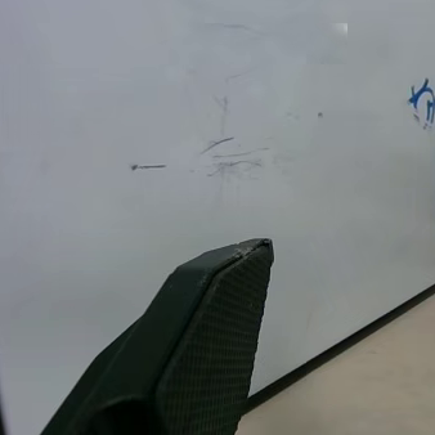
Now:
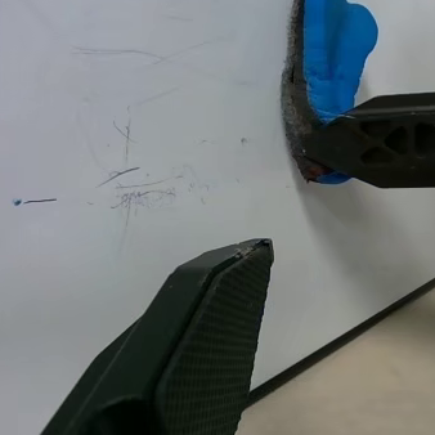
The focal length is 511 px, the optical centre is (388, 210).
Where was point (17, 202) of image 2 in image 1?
[134, 167]
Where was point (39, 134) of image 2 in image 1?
[152, 103]
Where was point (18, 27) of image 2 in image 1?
[140, 1]
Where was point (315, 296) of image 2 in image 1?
[373, 270]
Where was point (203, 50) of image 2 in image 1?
[290, 28]
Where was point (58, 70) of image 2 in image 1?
[170, 42]
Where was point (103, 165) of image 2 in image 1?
[203, 134]
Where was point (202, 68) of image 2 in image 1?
[288, 45]
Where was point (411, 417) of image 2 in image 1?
out of view
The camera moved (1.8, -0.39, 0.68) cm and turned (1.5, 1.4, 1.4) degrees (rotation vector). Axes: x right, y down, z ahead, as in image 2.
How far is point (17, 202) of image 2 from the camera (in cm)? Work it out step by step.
In image 1: (134, 167)
Lens distortion: too large to triangulate
Estimated depth ~ 10.7 cm
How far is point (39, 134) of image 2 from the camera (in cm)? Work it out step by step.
In image 1: (152, 103)
Lens distortion: too large to triangulate
Estimated depth ~ 10.9 cm
